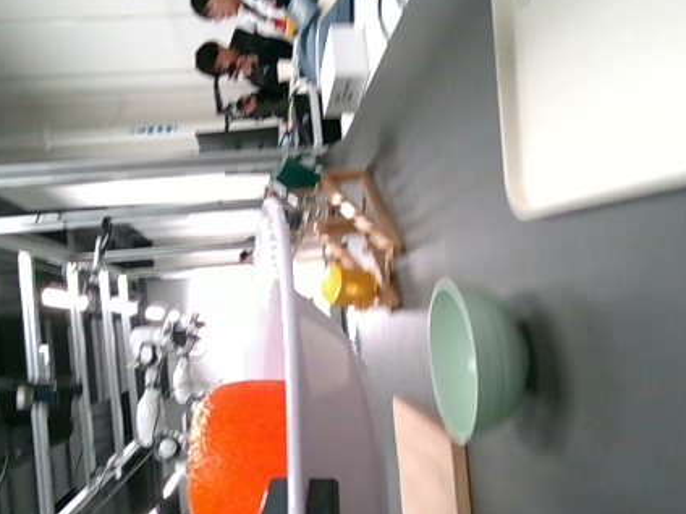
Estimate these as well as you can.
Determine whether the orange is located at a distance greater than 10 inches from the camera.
no
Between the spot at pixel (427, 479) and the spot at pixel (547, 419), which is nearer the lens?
spot at pixel (547, 419)
